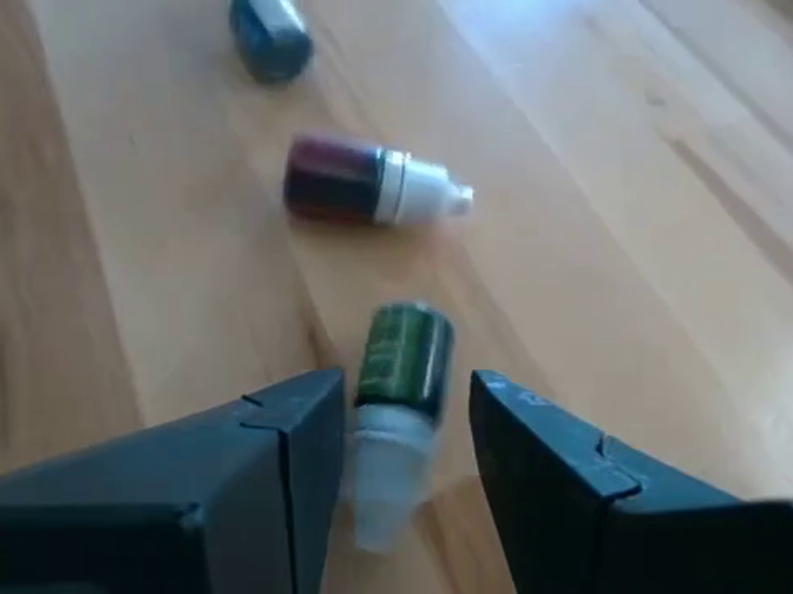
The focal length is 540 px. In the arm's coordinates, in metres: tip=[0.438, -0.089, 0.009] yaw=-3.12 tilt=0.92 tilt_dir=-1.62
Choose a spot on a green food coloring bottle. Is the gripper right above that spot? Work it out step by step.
Green food coloring bottle: pixel (405, 367)
Spot straight below the gripper: (416, 388)
Error right in the picture: about -0.002 m
Error up in the picture: about 0.003 m
Picture right, in the arm's axes = (cos(yaw), sin(yaw)) = (cos(-3.12), sin(-3.12)) = (-1.000, -0.022)
Picture up, in the arm's axes = (-sin(yaw), cos(yaw)) = (0.022, -1.000)
Move = error right * picture right + error up * picture up = -0.002 * (-1.000, -0.022) + 0.003 * (0.022, -1.000) = (0.002, -0.003) m
Goal = tip + move = (0.438, -0.089) + (0.002, -0.003) = (0.440, -0.092) m
Distance to move = sqrt(0.002^2 + (-0.003)^2) = 0.004 m
Lined up (within 0.02 m)? 0.004 < 0.02, so yes
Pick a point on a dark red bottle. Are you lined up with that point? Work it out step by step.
Dark red bottle: pixel (351, 179)
Spot straight below the gripper: (416, 388)
Error right in the picture: about -0.015 m
Error up in the picture: about 0.052 m
Picture right, in the arm's axes = (cos(yaw), sin(yaw)) = (cos(-3.12), sin(-3.12)) = (-1.000, -0.022)
Picture up, in the arm's axes = (-sin(yaw), cos(yaw)) = (0.022, -1.000)
Move = error right * picture right + error up * picture up = -0.015 * (-1.000, -0.022) + 0.052 * (0.022, -1.000) = (0.016, -0.052) m
Goal = tip + move = (0.438, -0.089) + (0.016, -0.052) = (0.454, -0.141) m
Distance to move = sqrt(0.016^2 + (-0.052)^2) = 0.054 m
Lined up (within 0.02 m)? 0.054 >= 0.02, so no
